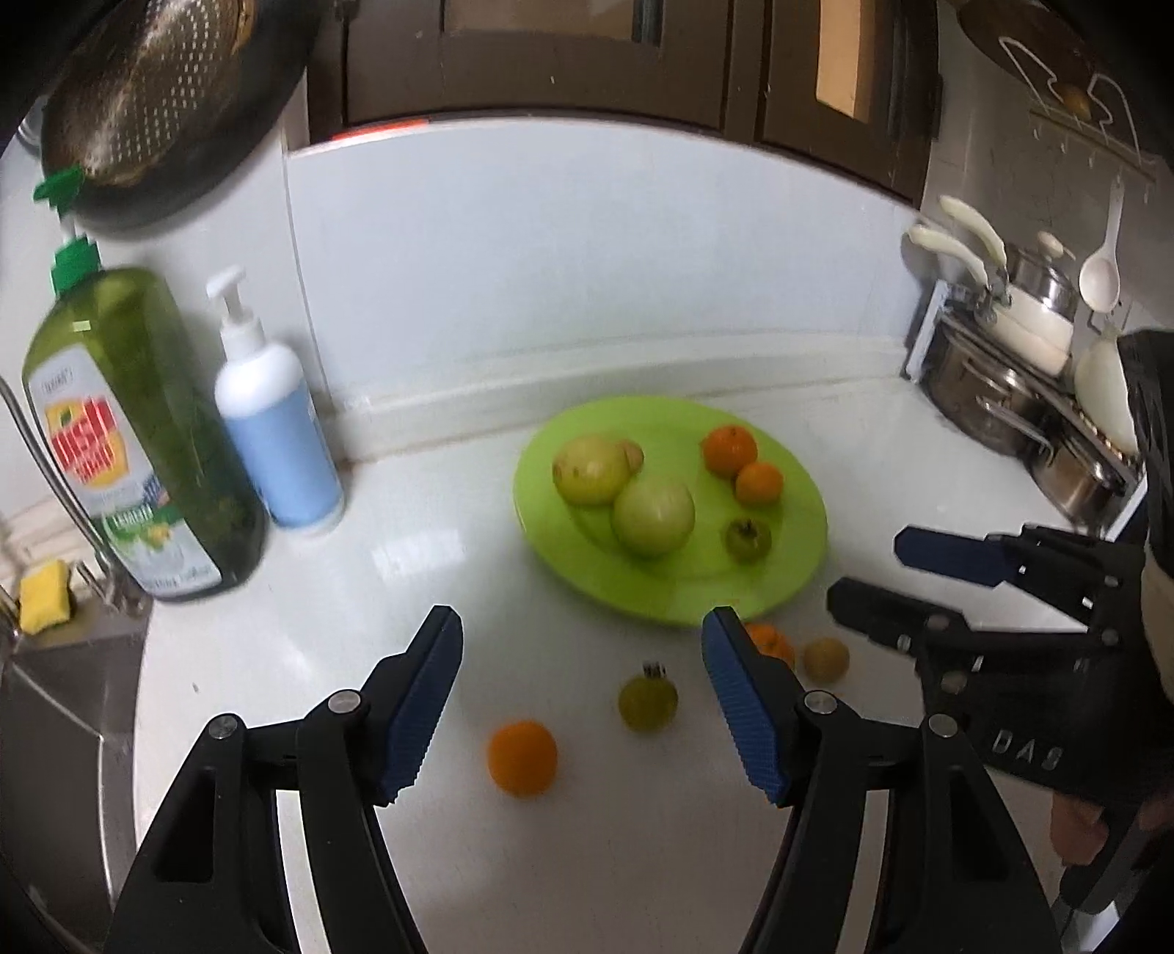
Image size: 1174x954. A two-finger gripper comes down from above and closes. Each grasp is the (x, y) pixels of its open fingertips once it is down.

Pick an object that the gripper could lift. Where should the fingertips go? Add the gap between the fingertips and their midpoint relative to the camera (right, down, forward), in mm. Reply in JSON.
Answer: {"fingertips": [[602, 686], [691, 724]], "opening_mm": 50, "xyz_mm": [32, 103, 207]}

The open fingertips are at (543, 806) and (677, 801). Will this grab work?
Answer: No

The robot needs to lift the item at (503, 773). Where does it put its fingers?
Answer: [[469, 779], [579, 749]]

